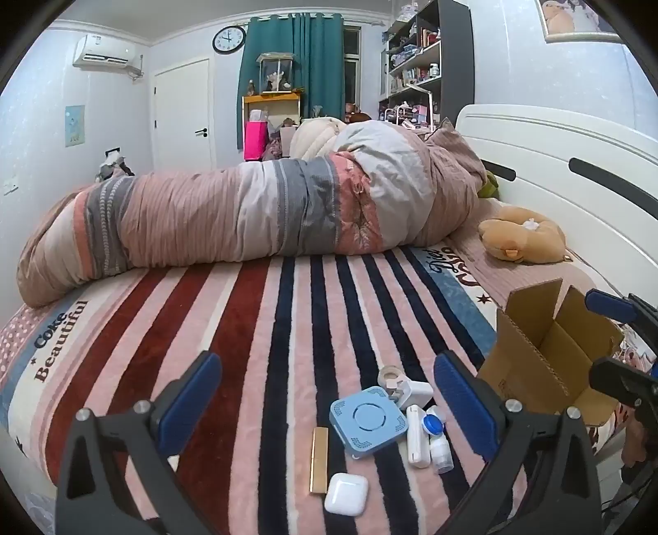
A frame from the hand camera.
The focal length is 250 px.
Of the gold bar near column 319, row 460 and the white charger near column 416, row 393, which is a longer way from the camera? the white charger
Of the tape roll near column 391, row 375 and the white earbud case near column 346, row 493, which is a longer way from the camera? the tape roll
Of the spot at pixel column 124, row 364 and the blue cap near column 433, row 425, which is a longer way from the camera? the spot at pixel column 124, row 364
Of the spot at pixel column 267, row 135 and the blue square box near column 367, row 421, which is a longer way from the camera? the spot at pixel column 267, row 135
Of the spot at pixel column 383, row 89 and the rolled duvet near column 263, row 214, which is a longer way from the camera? the spot at pixel column 383, row 89
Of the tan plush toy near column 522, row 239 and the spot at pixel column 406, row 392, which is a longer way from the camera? the tan plush toy near column 522, row 239
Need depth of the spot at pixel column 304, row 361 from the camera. 38 cm
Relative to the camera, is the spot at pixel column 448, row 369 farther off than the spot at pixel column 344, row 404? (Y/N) N
